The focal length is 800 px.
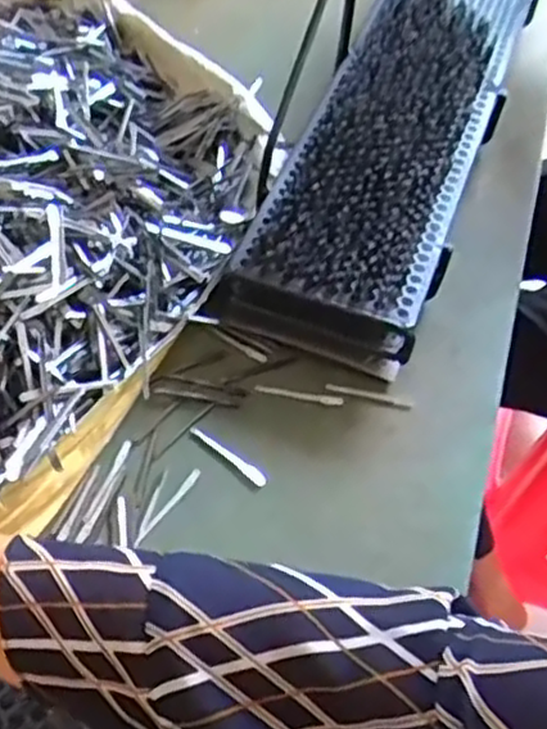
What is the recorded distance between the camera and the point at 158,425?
59.5 centimetres

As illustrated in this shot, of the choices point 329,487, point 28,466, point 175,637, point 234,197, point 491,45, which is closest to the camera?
point 175,637

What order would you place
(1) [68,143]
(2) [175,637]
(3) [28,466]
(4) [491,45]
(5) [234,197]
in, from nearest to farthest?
(2) [175,637] < (3) [28,466] < (1) [68,143] < (5) [234,197] < (4) [491,45]

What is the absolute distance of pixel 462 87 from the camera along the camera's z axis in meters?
0.73

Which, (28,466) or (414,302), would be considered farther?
(414,302)

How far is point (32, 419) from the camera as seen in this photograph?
0.51 m

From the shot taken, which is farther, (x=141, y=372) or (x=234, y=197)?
(x=234, y=197)

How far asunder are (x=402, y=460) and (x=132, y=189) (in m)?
0.30

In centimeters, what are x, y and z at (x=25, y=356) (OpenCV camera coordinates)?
(-16.1, -0.5, 51.0)

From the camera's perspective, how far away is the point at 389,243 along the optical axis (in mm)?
613

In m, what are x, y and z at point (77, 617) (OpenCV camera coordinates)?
(-0.077, 0.099, 0.309)

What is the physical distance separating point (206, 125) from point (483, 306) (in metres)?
0.31

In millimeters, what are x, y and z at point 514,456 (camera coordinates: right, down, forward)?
(345, 132, 1167)

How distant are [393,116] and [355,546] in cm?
37.2

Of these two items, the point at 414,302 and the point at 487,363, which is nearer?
the point at 414,302

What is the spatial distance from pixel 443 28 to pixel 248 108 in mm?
201

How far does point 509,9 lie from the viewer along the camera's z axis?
0.89 m

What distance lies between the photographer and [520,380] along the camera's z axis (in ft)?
2.76

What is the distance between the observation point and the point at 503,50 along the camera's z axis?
801mm

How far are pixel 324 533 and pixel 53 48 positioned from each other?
19.98 inches

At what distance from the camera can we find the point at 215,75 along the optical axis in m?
0.78

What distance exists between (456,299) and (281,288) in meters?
0.16

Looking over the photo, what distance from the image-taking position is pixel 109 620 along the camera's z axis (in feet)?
1.01
